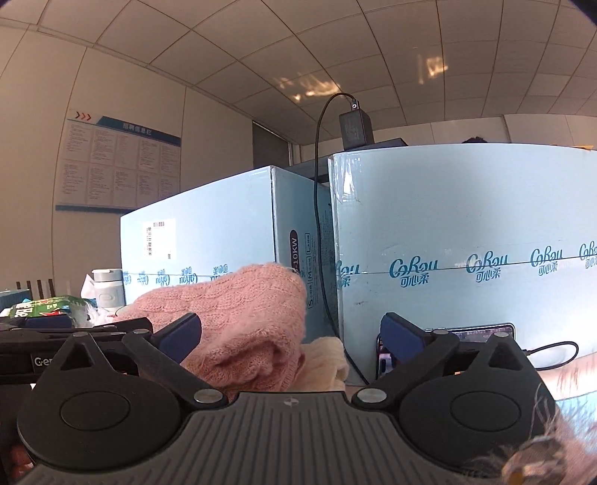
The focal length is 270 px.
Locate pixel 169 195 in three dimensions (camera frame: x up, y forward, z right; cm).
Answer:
(48.6, 234.7, -108.5)

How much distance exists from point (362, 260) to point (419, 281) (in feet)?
0.226

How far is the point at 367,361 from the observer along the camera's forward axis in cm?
29.8

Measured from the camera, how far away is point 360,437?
4.3cm

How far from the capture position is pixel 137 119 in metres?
1.998

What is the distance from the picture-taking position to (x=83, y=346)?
0.069 metres

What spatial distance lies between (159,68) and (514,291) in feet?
9.701

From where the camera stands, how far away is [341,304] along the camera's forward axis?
1.025 ft

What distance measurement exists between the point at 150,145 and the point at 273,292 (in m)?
2.461

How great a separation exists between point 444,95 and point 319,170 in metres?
3.452

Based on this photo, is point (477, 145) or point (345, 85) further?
point (345, 85)

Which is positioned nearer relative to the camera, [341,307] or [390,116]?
[341,307]

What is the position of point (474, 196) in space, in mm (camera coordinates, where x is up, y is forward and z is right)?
(58, 258, 207)

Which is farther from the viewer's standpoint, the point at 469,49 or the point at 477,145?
the point at 469,49

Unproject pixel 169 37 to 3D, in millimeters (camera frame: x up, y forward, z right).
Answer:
(1755, 1658, -987)

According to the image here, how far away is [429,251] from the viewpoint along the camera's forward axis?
0.277 m

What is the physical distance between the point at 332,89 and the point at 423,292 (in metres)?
3.163

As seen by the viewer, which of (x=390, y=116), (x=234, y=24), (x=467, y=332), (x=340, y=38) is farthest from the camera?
(x=390, y=116)

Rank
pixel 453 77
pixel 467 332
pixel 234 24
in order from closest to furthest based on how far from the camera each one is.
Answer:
pixel 467 332
pixel 234 24
pixel 453 77

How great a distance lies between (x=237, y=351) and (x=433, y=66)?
317.9cm

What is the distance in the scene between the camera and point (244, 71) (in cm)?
236.4

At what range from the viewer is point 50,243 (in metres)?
1.381

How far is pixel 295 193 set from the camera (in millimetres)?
380
